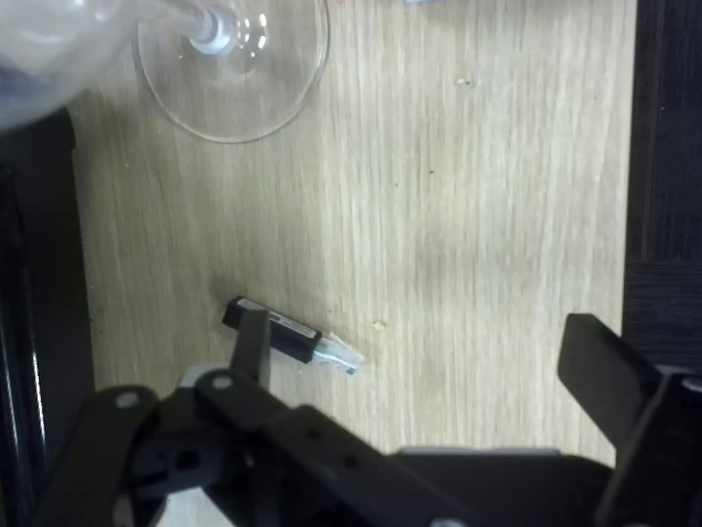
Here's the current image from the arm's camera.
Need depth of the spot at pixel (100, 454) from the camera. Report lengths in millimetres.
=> about 89 millimetres
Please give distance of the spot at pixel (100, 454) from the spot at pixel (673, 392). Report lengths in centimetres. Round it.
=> about 11 centimetres
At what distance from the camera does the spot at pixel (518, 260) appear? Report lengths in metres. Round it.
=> about 0.21 metres
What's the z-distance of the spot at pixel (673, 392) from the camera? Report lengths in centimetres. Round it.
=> about 12 centimetres
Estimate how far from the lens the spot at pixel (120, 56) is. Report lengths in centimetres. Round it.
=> about 21 centimetres
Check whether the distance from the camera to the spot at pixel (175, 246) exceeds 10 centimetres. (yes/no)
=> yes
